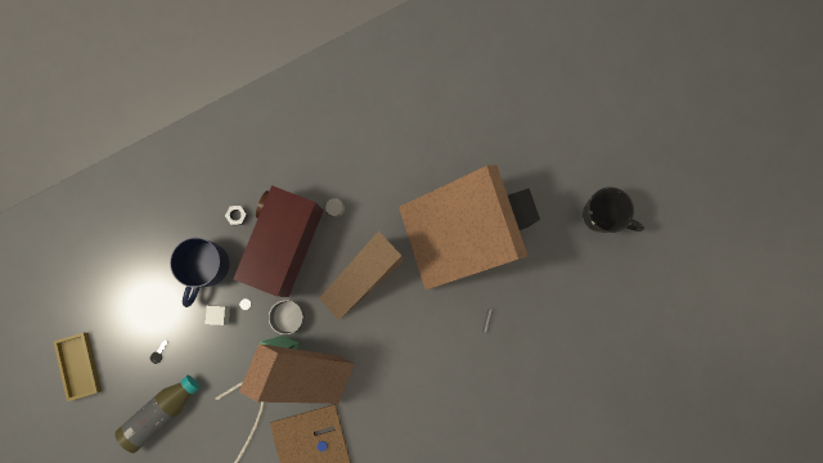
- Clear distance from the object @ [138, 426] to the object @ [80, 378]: 7.1 centimeters
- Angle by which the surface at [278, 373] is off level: 66 degrees
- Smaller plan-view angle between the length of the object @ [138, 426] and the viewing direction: 52 degrees
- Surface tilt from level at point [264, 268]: 0 degrees
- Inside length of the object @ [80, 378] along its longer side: 9.5 centimeters
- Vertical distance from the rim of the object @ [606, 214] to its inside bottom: 5.7 centimeters
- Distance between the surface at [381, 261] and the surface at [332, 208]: 16.5 centimeters
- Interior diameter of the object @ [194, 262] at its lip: 7.9 centimeters
